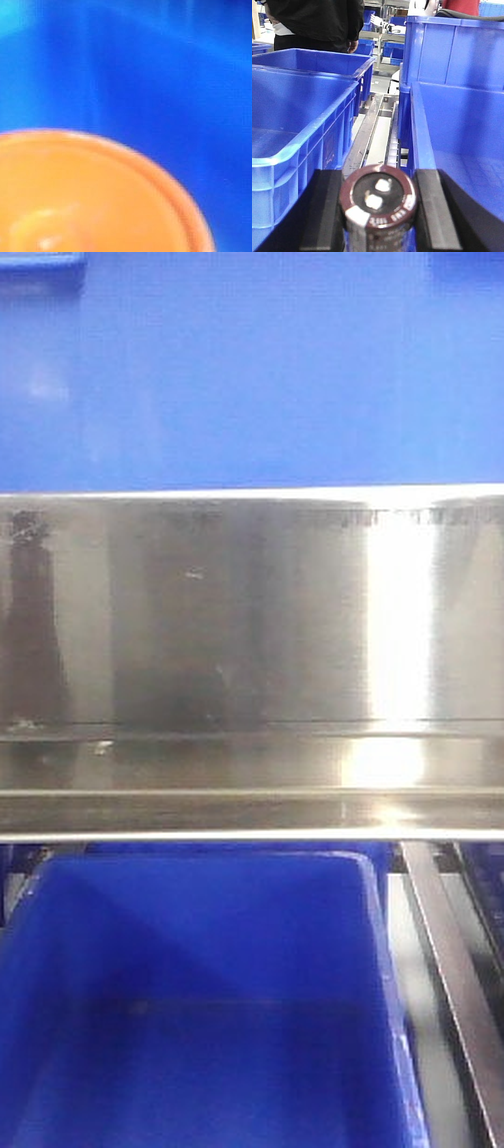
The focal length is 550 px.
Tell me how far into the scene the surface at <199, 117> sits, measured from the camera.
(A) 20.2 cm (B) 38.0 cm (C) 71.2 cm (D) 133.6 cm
B
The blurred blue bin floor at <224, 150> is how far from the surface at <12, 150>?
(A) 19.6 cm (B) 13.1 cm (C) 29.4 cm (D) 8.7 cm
C
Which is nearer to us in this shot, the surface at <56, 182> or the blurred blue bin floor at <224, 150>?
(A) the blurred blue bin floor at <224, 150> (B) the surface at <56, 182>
B
